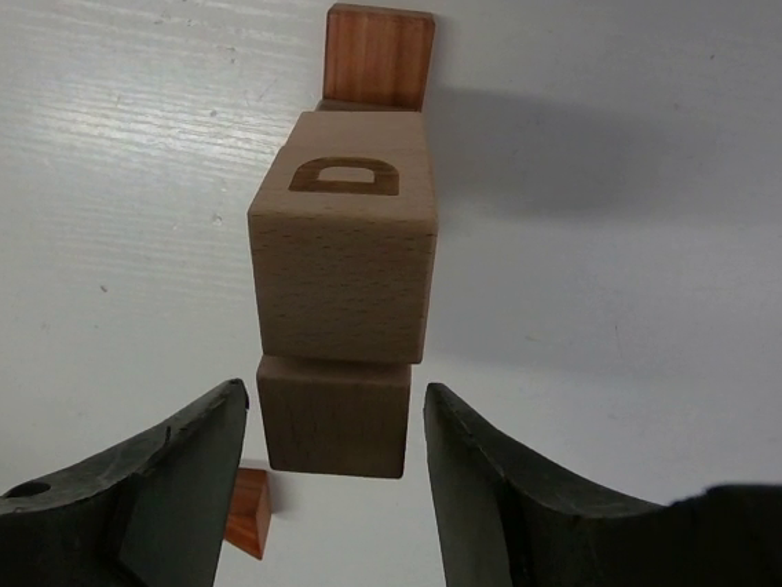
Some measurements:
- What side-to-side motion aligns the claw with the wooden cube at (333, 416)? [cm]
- Best guess: 0.2 cm to the right.
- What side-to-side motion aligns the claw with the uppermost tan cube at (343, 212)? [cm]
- Best guess: 0.4 cm to the right.
